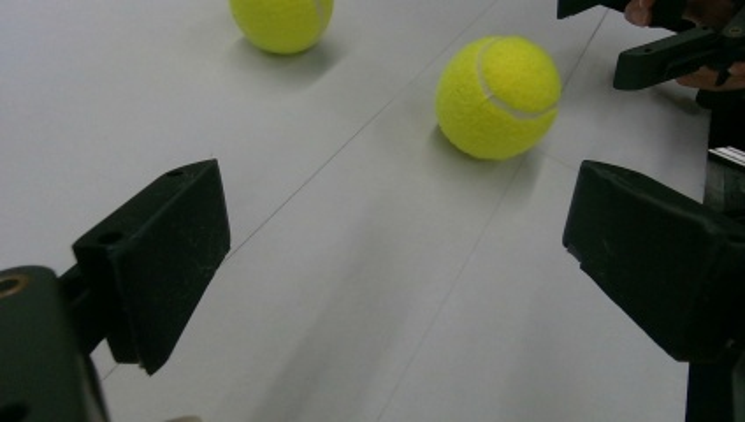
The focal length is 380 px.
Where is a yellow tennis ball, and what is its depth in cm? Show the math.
Position in the image: (283, 25)
Edge pixels: (239, 27), (325, 27)
Size in the image = 325 - 239 = 86 px
Actual size ~ 5.3 cm
Distance = focal length * actual size / size in the image = 380 * 5.3 / 86 = 23.4 cm
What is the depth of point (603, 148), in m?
0.26
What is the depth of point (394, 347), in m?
0.16
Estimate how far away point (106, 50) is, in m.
0.24
